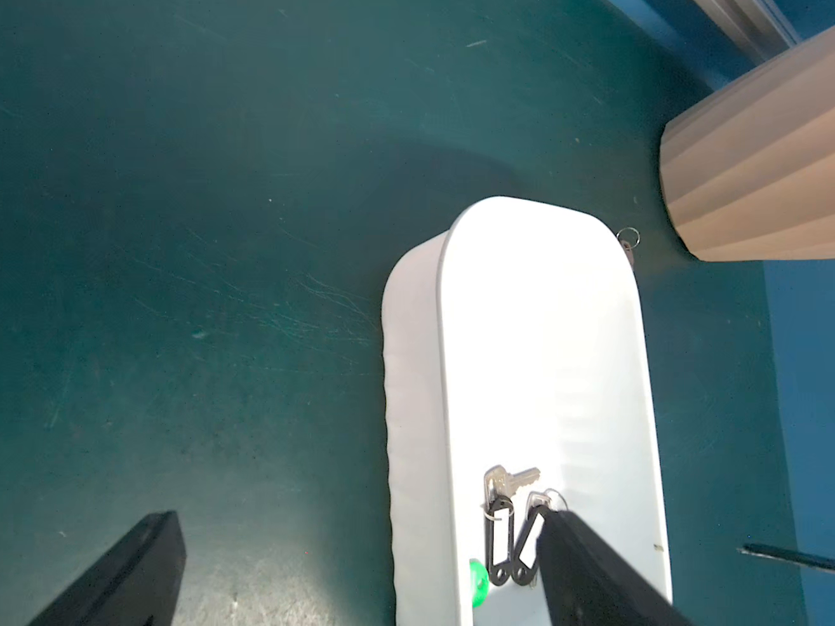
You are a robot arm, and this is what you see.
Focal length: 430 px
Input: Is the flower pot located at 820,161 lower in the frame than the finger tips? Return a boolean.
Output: false
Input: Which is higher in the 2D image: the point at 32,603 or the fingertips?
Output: the fingertips
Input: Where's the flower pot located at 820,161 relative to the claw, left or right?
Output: right
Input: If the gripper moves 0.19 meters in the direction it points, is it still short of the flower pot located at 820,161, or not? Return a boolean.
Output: true
